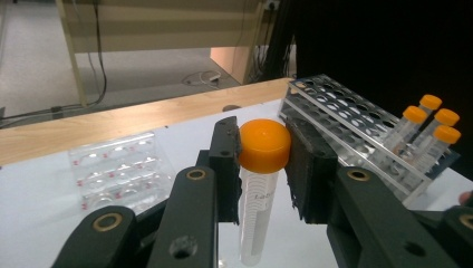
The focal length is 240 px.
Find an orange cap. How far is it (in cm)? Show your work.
Location: (264, 136)
Opposite edges: (243, 145), (289, 147)
Size in the image = sqrt((289 - 243)^2 + (147 - 145)^2) = 46 px
Physical size: about 1.7 cm
Distance = focal length * physical size / size in the image = 240 * 1.7 / 46 = 8.9 cm
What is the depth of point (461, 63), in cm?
72.6
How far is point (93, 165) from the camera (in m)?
0.211
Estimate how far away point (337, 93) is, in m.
0.414
